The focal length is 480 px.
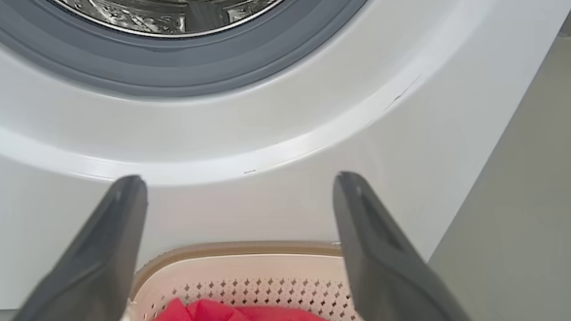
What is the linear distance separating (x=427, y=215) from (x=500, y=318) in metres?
0.27

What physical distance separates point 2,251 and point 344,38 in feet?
1.18

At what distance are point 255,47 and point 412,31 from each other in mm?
120

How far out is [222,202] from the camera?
1.462ft

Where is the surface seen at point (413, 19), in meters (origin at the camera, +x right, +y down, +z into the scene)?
(0.095, -0.105, 0.357)

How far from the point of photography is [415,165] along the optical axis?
1.417 ft

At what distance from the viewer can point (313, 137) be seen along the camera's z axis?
0.42 meters

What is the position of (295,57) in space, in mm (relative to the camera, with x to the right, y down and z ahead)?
(7, -82, 375)

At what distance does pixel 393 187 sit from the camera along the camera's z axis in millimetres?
446

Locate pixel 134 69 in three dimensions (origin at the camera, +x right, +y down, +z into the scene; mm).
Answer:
(-117, -72, 358)

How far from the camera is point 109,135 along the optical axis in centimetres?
37.9

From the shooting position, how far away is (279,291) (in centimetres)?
51.3

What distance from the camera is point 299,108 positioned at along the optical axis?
0.41 metres

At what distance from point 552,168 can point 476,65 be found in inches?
25.96

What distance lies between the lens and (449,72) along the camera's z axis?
382 millimetres

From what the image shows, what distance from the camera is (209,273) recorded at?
1.543 ft

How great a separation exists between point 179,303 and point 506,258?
1.655ft

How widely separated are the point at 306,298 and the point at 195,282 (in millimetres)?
126
